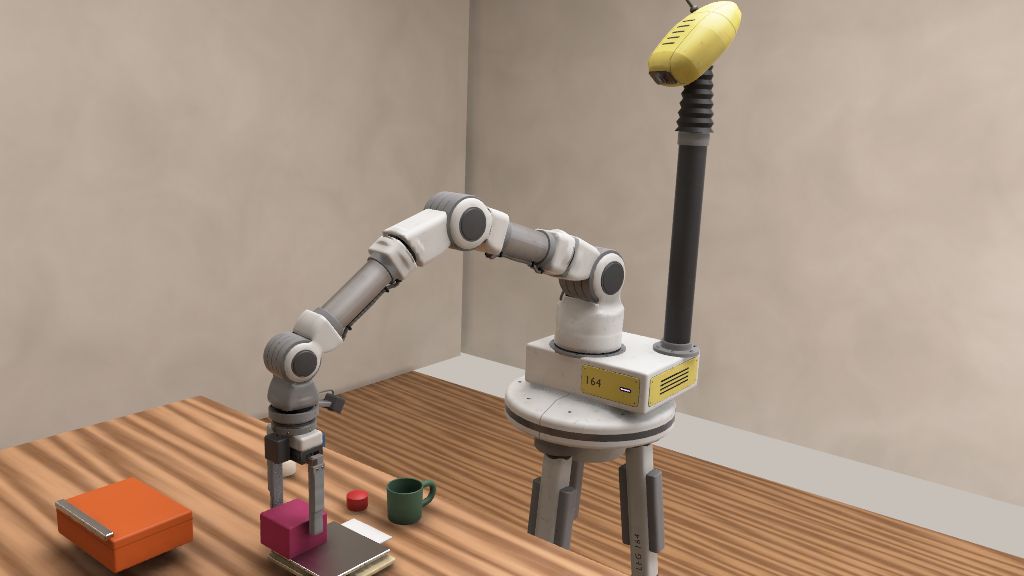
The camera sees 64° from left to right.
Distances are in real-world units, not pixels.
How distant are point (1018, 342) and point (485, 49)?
2.903 m

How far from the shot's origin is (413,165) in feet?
14.171

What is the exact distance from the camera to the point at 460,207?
127.7 centimetres

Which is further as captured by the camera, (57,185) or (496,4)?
(496,4)

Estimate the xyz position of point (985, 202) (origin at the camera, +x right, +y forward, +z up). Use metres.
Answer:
(1.806, 3.144, 0.326)

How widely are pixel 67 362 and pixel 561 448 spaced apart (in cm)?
231.3

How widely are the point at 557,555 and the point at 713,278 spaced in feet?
9.146

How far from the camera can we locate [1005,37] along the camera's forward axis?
302.6 cm

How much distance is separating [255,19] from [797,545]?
2945mm

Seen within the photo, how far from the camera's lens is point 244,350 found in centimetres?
367.1

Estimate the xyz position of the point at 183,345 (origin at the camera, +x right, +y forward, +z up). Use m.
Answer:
(-1.366, 3.427, -0.239)

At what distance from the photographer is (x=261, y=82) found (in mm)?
3519

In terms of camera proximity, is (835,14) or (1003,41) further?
(835,14)

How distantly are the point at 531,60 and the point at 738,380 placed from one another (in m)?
1.944

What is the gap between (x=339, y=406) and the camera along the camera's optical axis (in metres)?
1.246

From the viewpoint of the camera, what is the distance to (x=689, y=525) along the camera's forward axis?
297.5cm

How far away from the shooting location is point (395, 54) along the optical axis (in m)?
4.095

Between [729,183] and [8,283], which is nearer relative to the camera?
[8,283]

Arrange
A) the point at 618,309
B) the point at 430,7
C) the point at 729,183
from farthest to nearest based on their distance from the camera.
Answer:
the point at 430,7
the point at 729,183
the point at 618,309

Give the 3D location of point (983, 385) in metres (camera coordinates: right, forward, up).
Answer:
(1.854, 3.241, -0.383)

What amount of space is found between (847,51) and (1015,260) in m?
1.044

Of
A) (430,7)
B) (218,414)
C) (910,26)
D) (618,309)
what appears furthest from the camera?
(430,7)

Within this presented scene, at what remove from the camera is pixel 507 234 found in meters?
1.365
